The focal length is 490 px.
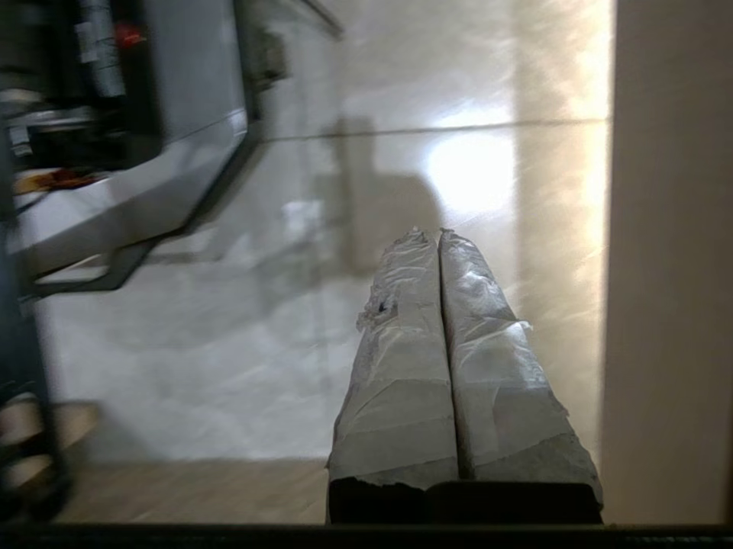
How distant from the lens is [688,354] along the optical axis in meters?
0.360

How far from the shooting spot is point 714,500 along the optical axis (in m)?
0.338

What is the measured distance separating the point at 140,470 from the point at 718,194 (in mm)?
1033

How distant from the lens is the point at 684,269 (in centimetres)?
35.9

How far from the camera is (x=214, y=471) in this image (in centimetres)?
93.3

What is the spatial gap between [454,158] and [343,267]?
0.852ft

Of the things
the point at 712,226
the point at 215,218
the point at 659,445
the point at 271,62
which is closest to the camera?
the point at 712,226

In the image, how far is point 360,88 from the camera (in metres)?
0.772

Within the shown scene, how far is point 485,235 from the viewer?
0.805 meters

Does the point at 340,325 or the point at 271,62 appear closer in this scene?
the point at 271,62

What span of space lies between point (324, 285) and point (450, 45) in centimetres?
43.6

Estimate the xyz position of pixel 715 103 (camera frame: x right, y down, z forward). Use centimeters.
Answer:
(22.7, -11.1, 30.3)

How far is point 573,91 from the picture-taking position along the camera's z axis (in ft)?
2.407

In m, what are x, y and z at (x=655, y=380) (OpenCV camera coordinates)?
(0.257, 0.094, 0.419)

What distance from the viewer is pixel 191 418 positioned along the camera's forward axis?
0.954 m

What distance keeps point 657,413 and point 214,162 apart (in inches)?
21.61

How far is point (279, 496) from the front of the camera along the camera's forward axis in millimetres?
844

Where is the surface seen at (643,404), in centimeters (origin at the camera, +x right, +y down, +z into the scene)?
(26.2, 12.3, 44.6)

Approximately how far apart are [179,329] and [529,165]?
0.676 metres

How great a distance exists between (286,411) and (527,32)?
75.7 centimetres

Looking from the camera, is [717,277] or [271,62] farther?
[271,62]

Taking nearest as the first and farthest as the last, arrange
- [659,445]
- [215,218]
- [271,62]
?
[659,445], [271,62], [215,218]

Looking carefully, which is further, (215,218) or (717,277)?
(215,218)
